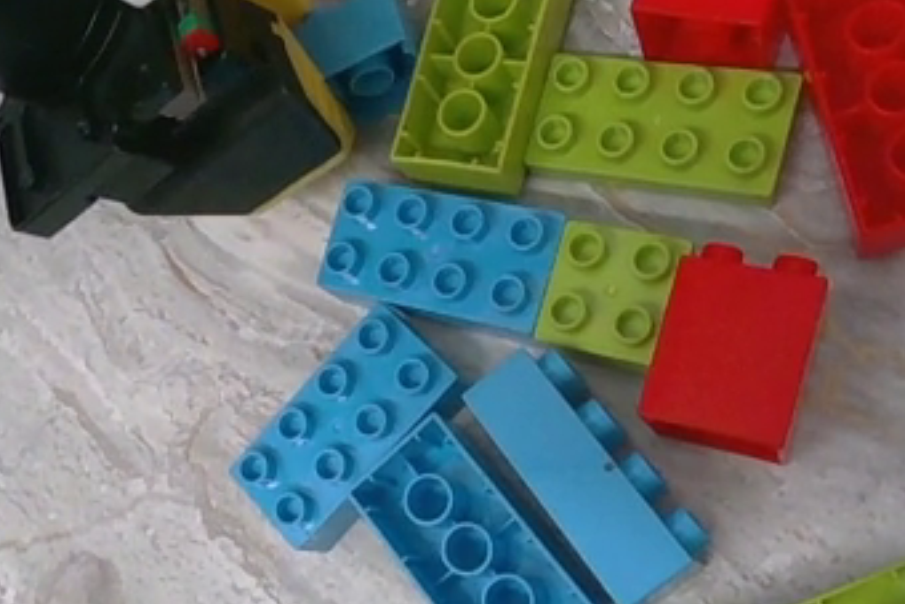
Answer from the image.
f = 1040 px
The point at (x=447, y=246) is 1.7 cm above the work surface.
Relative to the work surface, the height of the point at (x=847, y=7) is 2.1 cm.
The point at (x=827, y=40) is 1.9 cm above the work surface.
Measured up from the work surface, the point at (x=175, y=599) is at 0.0 cm.
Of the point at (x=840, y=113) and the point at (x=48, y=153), the point at (x=840, y=113) is lower.
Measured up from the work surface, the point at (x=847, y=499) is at 0.0 cm.
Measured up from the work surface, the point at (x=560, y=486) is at 3.2 cm.
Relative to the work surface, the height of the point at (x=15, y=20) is 11.9 cm.
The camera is 27.0 cm above the work surface.
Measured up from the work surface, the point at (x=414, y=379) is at 1.8 cm.
